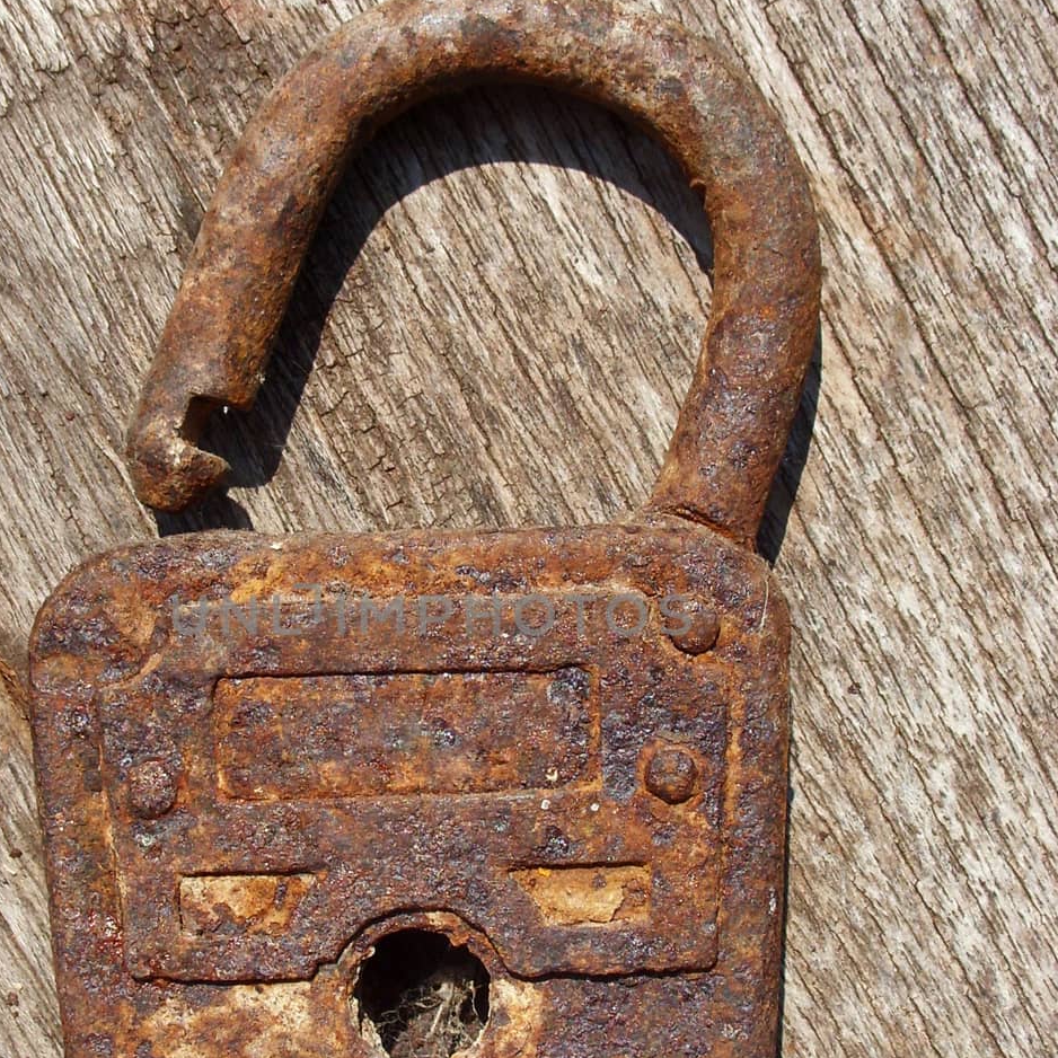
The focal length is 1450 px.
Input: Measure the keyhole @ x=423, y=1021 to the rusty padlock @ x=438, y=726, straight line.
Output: Around 2.8 centimetres, point to point.
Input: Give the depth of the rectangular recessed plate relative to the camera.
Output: It's roughly 11.4 centimetres from the lens.
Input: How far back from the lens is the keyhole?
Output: The camera is 12.4 centimetres from the keyhole.
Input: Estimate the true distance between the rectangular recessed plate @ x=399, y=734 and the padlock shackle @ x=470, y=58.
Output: The distance is about 5.4 centimetres.
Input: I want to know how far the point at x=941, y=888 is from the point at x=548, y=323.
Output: ~6.3 centimetres
